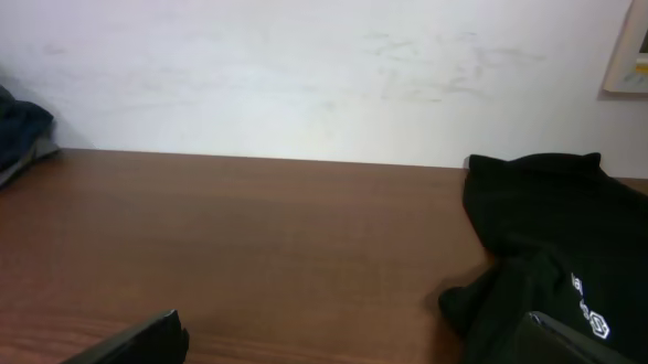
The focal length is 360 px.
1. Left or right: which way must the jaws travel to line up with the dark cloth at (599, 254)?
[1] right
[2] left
1
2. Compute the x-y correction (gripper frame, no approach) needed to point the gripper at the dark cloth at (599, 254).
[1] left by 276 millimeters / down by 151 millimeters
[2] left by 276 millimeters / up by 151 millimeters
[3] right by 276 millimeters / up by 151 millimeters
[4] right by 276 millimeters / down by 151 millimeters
4
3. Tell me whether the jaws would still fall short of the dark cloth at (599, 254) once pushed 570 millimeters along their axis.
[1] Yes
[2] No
2
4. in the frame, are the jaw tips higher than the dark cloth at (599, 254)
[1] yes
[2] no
2
